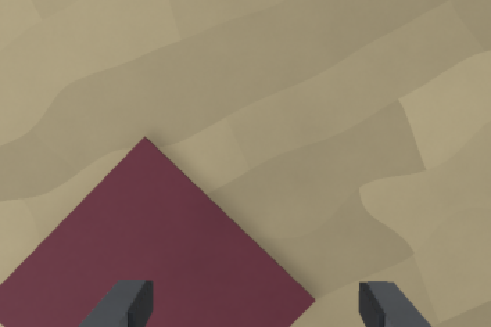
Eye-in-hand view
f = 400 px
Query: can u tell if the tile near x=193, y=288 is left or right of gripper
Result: left
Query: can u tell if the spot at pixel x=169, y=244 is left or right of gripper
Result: left
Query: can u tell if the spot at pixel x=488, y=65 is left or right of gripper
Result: right
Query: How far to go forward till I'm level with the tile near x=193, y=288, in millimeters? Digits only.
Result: 23
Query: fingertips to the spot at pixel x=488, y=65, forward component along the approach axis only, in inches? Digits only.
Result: 1.1
